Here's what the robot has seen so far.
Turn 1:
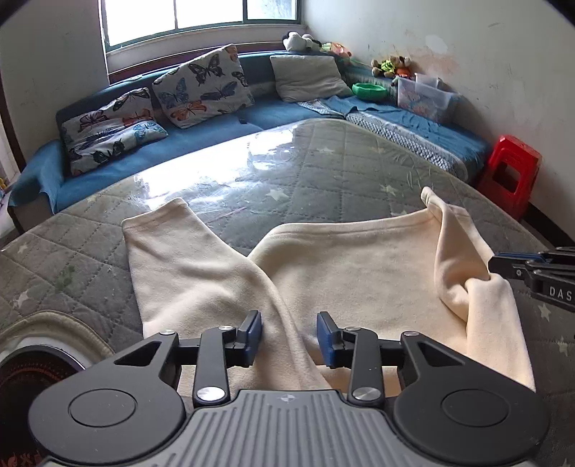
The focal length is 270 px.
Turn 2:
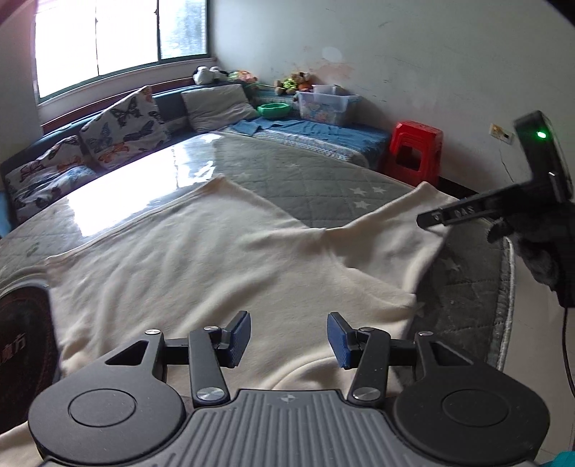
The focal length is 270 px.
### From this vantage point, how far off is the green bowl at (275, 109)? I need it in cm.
I'd say 196 cm.

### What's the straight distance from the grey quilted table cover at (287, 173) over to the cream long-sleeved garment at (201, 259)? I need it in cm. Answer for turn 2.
Around 23 cm.

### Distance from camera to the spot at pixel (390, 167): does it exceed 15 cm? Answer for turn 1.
yes

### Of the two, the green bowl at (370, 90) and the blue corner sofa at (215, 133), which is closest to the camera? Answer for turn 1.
The blue corner sofa, by the look of it.

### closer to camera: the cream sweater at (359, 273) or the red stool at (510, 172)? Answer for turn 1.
The cream sweater is nearer the lens.

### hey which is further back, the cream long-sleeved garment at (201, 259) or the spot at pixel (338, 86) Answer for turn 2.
The spot at pixel (338, 86) lies farther out.

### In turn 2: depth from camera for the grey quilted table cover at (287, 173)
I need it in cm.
Close to 42 cm.

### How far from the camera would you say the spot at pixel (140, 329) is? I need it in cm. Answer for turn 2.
The spot at pixel (140, 329) sits about 19 cm away.

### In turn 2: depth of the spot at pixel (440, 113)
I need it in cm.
I'd estimate 153 cm.

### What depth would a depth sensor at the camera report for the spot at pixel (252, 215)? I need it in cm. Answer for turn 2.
Roughly 31 cm from the viewpoint.

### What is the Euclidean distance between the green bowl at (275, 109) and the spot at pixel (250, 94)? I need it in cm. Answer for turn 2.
Straight line: 53 cm.

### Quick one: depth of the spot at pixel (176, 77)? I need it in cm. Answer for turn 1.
131 cm.

